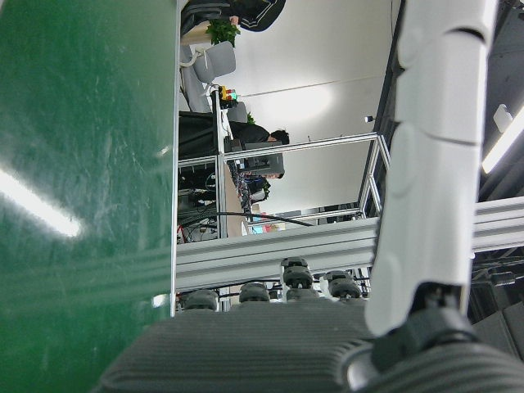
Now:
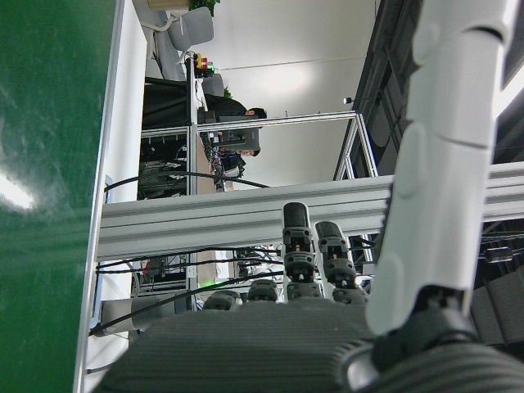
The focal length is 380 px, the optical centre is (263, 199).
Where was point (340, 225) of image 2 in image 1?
[360, 259]
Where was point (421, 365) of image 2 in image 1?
on the gripper
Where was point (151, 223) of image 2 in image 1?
[204, 261]
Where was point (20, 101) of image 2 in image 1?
[133, 191]
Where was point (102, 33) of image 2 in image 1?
[168, 118]
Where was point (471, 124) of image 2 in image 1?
moved
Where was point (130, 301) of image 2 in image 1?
hidden
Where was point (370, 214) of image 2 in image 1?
hidden
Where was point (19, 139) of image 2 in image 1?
[134, 218]
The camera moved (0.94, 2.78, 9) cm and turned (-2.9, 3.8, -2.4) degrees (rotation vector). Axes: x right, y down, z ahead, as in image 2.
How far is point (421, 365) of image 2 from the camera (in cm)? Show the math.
Same point in image 1: it moves with the camera, so can't triangulate
Depth by eye ≈ 6.1 cm
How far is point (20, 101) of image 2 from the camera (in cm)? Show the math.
Same point in image 1: (133, 191)
Lens distortion: small
Corrected for the turn = (133, 191) rotated by (2.9, -3.8, 2.4) degrees = (105, 165)
Shift in x = 105 - 20 = 85 px
Pixels from centre = 105 - 263 = -158 px
Depth = (focal length * move right - pixels from centre * move ahead) / shift = (380 * 0.94 - (-158) * 9) / 85 = (357.2 - (-1422)) / 85 = 1779.2 / 85 = 20.9 cm
